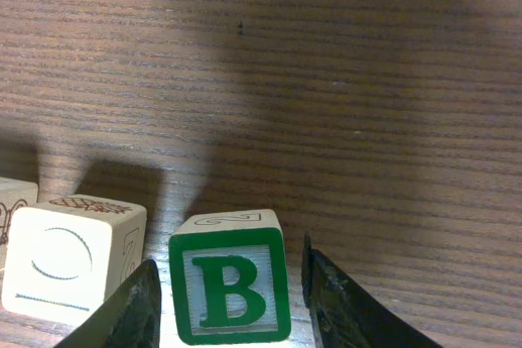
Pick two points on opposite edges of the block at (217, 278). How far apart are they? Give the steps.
Physical span ≈ 2.9 cm
Opposite edges: (171, 283), (286, 273)
Apparent span = √((286 - 171)² + (283 - 273)²) = 115 px
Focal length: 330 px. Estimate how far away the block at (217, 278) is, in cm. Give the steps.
Distance from the camera = focal length × physical span / apparent span = 330 × 2.9 / 115 = 8.3 cm
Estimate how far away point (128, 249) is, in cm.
10.2
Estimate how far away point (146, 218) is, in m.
0.117
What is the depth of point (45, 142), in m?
0.120
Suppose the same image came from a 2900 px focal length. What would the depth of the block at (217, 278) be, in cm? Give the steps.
Distance from the camera = focal length × physical span / apparent span = 2900 × 2.9 / 115 = 73.1 cm
